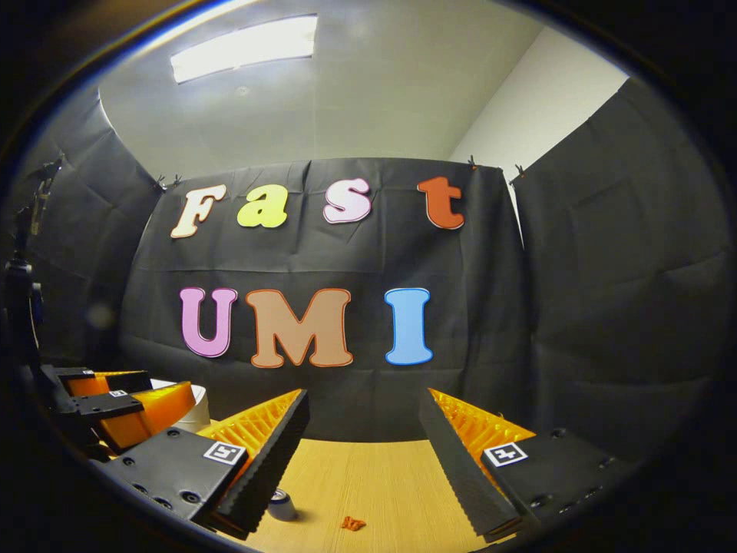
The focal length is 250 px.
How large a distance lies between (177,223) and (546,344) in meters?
1.756

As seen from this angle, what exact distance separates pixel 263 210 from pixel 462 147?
1857 mm

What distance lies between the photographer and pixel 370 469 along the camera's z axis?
20.27 inches

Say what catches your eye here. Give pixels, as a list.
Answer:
- can [280, 507]

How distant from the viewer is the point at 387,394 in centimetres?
75.2

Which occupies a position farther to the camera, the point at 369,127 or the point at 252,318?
the point at 369,127

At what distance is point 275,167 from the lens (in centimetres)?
109.0

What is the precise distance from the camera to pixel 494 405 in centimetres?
72.2

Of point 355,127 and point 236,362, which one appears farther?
point 355,127

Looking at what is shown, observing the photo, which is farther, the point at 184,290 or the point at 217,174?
the point at 217,174

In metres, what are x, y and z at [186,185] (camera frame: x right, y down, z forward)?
(-1.043, -0.641, 1.103)

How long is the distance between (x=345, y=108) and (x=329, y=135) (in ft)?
1.183

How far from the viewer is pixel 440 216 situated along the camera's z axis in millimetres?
963

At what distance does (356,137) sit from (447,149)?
86.7 cm

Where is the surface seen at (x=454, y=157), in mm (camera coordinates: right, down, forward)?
(804, -1301, 2060)

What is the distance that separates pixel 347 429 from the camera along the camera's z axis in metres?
0.715

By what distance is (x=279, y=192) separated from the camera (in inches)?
39.90

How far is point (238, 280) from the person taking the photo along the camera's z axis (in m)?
0.867
